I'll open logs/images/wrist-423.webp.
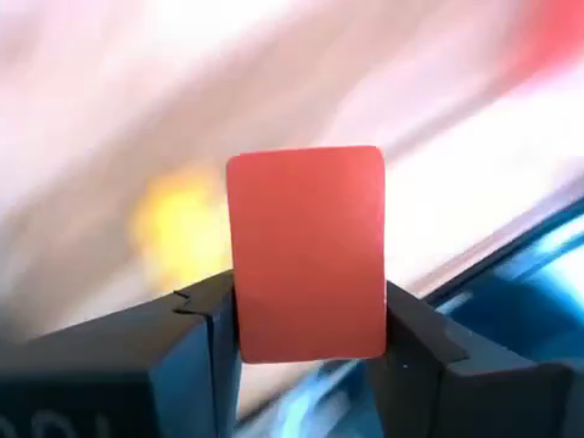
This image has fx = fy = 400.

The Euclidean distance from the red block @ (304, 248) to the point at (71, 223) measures 14.7 centimetres.
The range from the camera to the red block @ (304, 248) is 7.6 centimetres.
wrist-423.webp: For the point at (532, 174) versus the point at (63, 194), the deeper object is the point at (532, 174).
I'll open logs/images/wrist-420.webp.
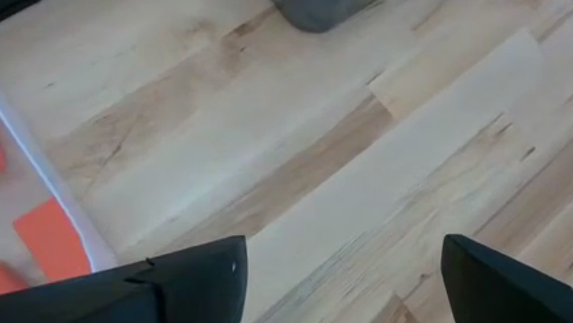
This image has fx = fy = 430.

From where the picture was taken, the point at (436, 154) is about 32.2 centimetres away.
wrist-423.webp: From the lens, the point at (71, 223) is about 17.8 centimetres away.
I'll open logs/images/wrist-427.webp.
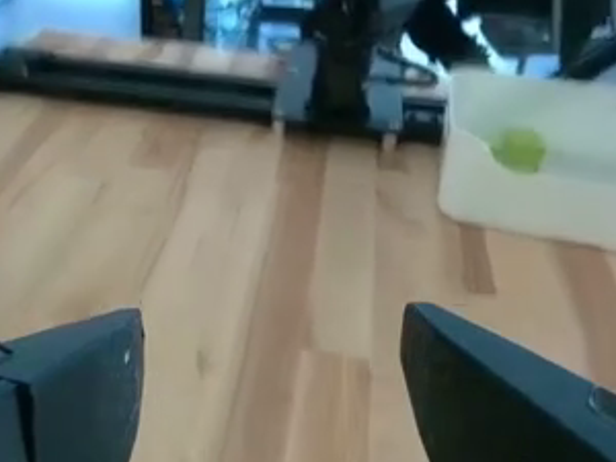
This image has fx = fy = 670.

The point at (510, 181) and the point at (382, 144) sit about 16.0 centimetres from each other.
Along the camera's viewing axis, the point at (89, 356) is 7.9 centimetres out.
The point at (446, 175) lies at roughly 56.2 centimetres from the camera.
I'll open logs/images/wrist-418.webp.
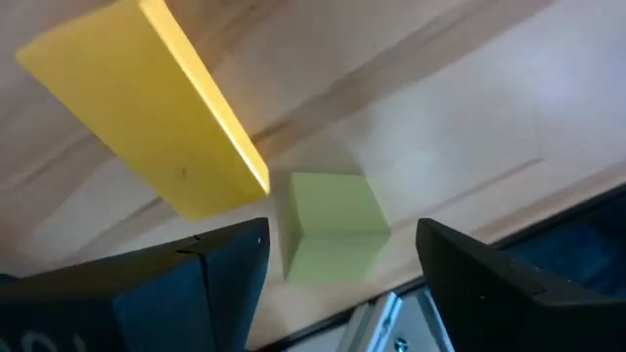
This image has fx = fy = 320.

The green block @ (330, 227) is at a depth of 9.3 centimetres.
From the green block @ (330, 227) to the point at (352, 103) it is 3.9 centimetres.
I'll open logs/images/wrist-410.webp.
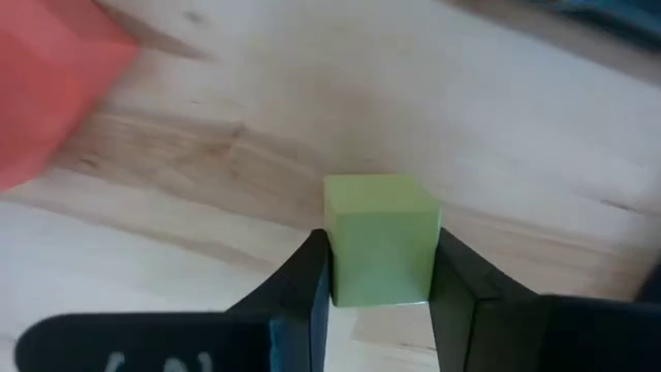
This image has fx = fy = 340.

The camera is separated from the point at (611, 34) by 10.4 centimetres.
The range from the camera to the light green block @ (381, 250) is 8.7 centimetres.
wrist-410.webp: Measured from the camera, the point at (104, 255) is 12.1 centimetres away.
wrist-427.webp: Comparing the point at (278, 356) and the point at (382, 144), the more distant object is the point at (382, 144).
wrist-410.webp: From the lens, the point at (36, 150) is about 10.6 centimetres away.
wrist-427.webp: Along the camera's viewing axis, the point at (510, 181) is 53.6 centimetres out.
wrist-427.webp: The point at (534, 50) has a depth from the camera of 225.0 centimetres.
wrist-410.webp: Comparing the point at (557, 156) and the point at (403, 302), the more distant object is the point at (557, 156).
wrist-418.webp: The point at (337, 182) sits 11.4 centimetres from the camera.
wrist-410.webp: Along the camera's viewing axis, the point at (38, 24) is 9.4 centimetres out.
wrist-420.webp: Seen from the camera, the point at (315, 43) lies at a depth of 33.5 centimetres.
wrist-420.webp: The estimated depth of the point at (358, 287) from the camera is 29.0 centimetres.
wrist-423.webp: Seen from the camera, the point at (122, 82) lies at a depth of 16.0 centimetres.
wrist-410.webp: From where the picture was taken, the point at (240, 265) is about 12.6 centimetres away.
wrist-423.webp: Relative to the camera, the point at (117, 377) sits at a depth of 3.4 centimetres.
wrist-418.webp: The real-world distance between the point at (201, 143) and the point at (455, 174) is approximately 10.3 centimetres.
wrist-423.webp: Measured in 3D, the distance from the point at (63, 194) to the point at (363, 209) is 15.1 centimetres.
